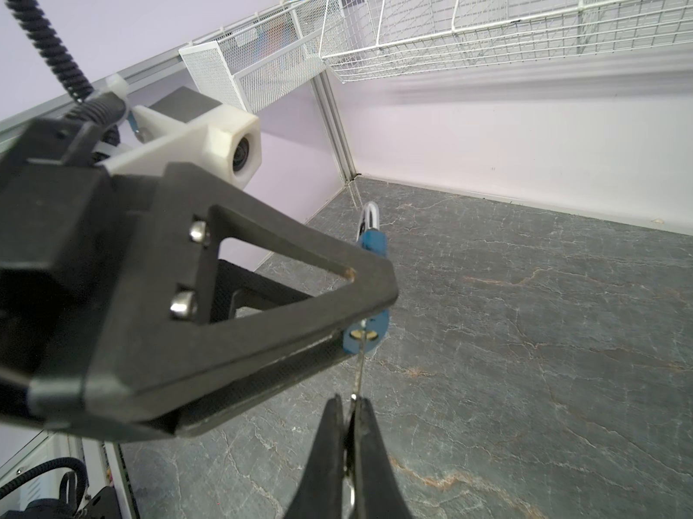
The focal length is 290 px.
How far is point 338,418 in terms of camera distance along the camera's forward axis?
0.272ft

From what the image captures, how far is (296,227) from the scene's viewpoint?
0.325 feet

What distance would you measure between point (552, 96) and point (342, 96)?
448 mm

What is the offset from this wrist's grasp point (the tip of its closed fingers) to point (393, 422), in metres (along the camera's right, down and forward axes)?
(0.058, 0.138, 0.265)

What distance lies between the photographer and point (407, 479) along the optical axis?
32.0 cm

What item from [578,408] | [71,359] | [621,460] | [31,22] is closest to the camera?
[71,359]

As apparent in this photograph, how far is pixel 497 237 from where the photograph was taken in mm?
505

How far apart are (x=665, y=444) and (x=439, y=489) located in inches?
8.31

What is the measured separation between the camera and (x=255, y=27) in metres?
0.550

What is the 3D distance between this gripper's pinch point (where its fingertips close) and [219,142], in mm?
123

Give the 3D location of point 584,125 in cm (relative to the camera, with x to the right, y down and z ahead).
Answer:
(35.9, -19.1, 43.6)

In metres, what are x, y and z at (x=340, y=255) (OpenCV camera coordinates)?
(-0.002, -0.002, 0.100)

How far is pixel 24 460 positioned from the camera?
0.501 metres

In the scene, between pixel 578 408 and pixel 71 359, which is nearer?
pixel 71 359

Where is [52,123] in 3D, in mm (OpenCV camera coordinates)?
(-76, -33, 74)

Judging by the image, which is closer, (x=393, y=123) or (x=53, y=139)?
(x=53, y=139)

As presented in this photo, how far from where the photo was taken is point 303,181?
30.05 inches

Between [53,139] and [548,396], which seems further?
[548,396]

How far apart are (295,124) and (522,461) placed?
0.709m

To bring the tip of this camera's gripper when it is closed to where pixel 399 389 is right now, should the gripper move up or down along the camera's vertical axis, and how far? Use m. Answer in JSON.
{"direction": "down", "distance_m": 0.110}

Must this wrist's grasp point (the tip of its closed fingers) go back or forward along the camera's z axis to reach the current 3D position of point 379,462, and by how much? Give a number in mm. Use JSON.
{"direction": "back", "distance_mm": 33}

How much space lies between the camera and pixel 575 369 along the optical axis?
339mm

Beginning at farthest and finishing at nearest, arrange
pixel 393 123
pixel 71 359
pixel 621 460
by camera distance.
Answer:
pixel 393 123 > pixel 621 460 > pixel 71 359

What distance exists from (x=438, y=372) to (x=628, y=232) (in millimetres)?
348

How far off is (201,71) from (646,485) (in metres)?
0.721

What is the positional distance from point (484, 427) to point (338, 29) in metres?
0.614

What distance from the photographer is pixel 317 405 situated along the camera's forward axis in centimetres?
40.5
